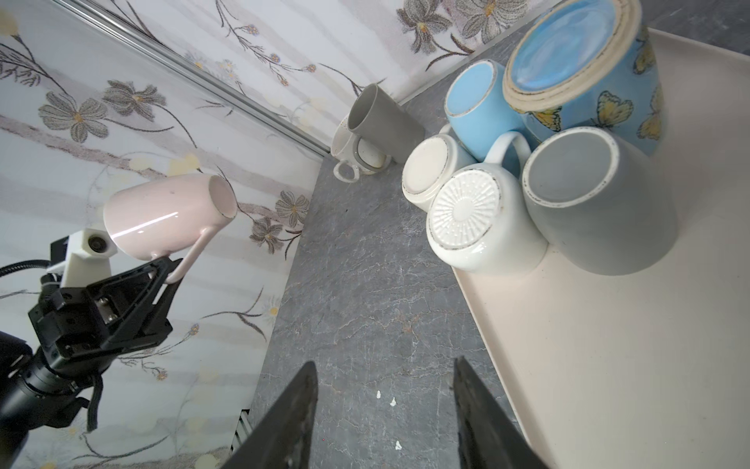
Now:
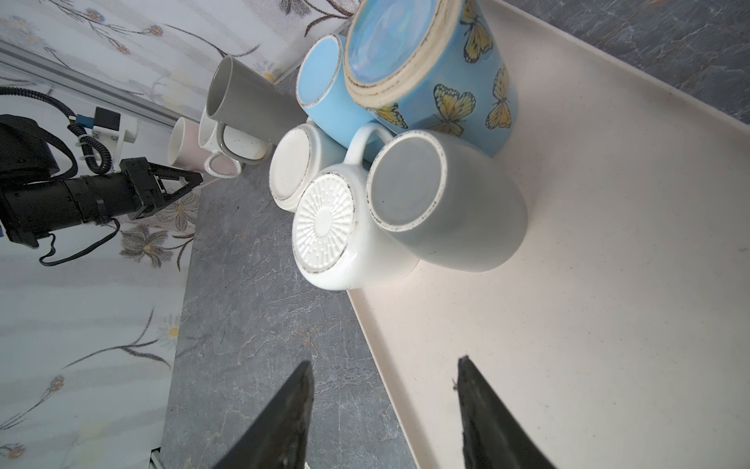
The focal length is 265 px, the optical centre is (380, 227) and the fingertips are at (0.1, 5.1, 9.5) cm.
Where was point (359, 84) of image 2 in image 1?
[524, 92]
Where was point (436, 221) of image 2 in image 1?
[600, 202]
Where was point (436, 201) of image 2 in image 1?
[606, 180]
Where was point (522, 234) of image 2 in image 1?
[672, 241]
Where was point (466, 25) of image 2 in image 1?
[640, 43]
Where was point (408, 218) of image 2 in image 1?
[572, 197]
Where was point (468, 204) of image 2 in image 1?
[631, 193]
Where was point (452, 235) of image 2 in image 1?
[607, 221]
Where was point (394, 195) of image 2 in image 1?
[554, 180]
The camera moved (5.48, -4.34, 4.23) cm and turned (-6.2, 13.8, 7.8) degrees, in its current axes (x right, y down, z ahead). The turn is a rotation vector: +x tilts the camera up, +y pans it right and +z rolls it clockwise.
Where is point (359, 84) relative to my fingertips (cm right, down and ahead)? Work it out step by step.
Same point in image 1: (524, 92)
Lens distortion: small
Without the rotation = (524, 92) rotated by (6.2, -13.8, -7.8) degrees = (436, 54)
Shift in x = 436 - 359 = 77 px
Pixels from centre = 436 - 380 = 56 px
Depth = (focal length * move right - pixels from centre * move ahead) / shift = (265 * 5.48 - 56 * 4.23) / 77 = (1452.2 - 236.88) / 77 = 1215.32 / 77 = 15.8 cm
Right of the camera ≈ -1.2 cm
Down from the camera ≈ -8.0 cm
From the fingertips = (right, down, depth) - fingertips = (-1.2, -8.0, 15.8) - (0.1, 5.1, 9.5) = (-1.3, -13.1, 6.3) cm
Is that point where the fingertips would close? no
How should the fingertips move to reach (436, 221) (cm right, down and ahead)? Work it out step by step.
Same point in image 1: (600, 202)
Lens distortion: small
Without the rotation = (600, 202) rotated by (6.2, -13.8, -7.8) degrees = (506, 156)
Shift in x = 506 - 436 = 70 px
Pixels from centre = 506 - 380 = 126 px
Depth = (focal length * move right - pixels from centre * move ahead) / shift = (265 * 5.48 - 126 * 4.23) / 70 = (1452.2 - 532.98) / 70 = 919.22 / 70 = 13.1 cm
Right of the camera = (x - centre x) * depth / focal length = (436 - 380) * 13.1 / 265 = 2.8 cm
Down from the camera = (y - centre y) * depth / focal length = (221 - 227) * 13.1 / 265 = -0.3 cm
From the fingertips = (right, down, depth) - fingertips = (2.8, -0.3, 13.1) - (0.1, 5.1, 9.5) = (2.7, -5.4, 3.6) cm
Is that point where the fingertips would close? no
